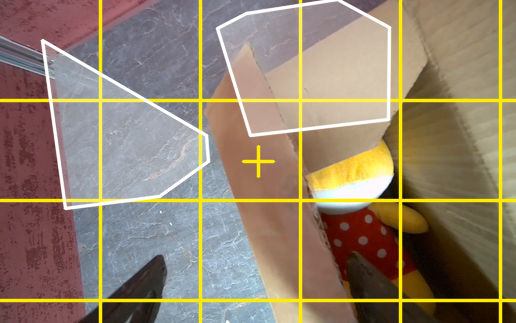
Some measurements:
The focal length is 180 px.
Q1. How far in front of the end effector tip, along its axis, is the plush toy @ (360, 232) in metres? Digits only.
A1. 0.070

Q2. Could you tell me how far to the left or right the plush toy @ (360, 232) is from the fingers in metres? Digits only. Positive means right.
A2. 0.106

